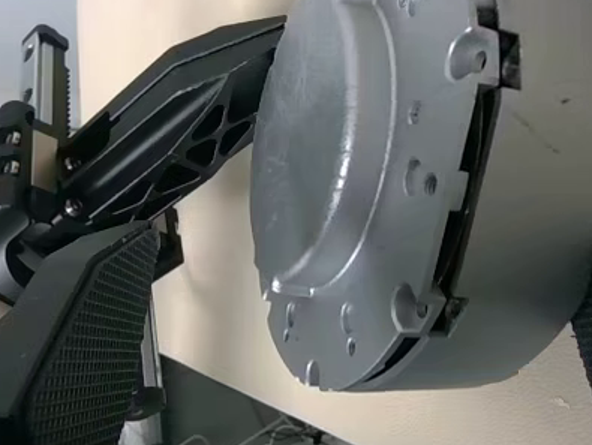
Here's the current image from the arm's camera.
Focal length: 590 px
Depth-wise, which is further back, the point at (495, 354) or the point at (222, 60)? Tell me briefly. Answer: The point at (222, 60) is farther.
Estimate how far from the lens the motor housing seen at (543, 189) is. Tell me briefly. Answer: The depth is 7.7 centimeters.
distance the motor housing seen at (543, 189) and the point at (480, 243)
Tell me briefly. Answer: About 1.1 centimeters, straight-line.
